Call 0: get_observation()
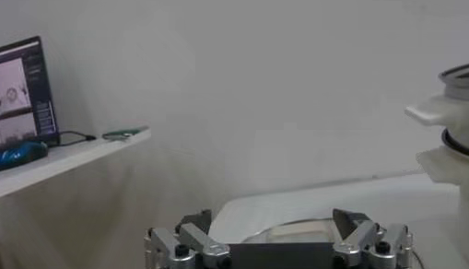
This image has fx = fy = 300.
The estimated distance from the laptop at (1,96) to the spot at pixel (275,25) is 692 millimetres.
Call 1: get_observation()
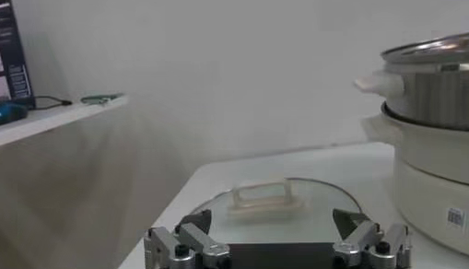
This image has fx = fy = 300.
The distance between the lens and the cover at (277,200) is 448 millimetres.
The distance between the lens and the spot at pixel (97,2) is 760 millimetres.
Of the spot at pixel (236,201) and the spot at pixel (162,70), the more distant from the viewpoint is the spot at pixel (162,70).
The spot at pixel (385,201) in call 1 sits 444 millimetres from the camera.
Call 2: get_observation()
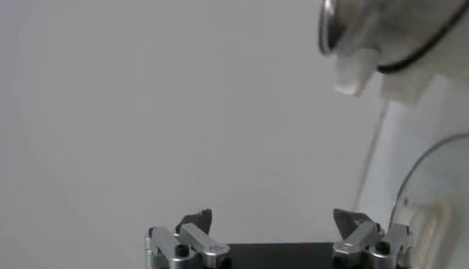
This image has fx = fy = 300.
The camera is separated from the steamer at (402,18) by 229 millimetres.
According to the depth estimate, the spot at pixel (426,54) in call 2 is 251 millimetres from the camera.
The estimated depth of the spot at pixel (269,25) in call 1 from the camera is 677 millimetres.
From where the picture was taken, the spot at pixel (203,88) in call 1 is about 751 millimetres away.
